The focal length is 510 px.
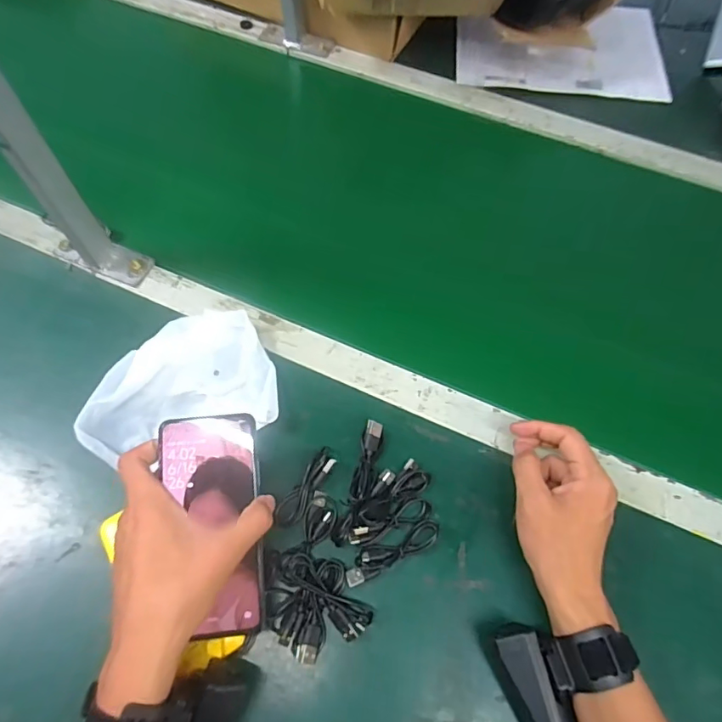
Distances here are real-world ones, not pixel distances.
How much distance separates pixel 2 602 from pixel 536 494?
0.420m

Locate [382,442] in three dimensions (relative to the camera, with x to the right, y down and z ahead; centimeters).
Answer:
(2.0, 7.4, 46.0)

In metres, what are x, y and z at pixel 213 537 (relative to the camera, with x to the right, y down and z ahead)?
(-0.099, 0.119, 0.341)

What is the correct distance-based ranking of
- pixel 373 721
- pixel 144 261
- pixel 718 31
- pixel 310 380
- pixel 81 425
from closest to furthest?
1. pixel 373 721
2. pixel 81 425
3. pixel 310 380
4. pixel 144 261
5. pixel 718 31

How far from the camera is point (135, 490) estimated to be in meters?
0.353

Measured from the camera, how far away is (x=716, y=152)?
2.153 feet

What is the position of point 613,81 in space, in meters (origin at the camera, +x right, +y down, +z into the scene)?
(0.348, -0.384, 0.696)

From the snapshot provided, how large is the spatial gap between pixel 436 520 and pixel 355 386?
14.4cm

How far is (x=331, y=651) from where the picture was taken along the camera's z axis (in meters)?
0.389

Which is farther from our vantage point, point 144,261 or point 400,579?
point 144,261

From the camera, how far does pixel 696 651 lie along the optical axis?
39.1 centimetres

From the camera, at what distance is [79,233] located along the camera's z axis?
0.496 m

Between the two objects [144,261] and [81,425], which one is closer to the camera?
[81,425]

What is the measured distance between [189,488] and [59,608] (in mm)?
142

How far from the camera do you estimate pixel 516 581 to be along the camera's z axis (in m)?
0.406

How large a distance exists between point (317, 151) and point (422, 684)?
2.401ft

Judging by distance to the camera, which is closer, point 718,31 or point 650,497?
point 650,497

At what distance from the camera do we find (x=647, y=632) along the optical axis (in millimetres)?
406

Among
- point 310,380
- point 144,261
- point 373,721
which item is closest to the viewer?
point 373,721

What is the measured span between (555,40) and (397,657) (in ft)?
2.330

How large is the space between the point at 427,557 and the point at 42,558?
0.312 meters

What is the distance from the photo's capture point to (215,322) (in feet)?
1.572

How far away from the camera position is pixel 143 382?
0.449m
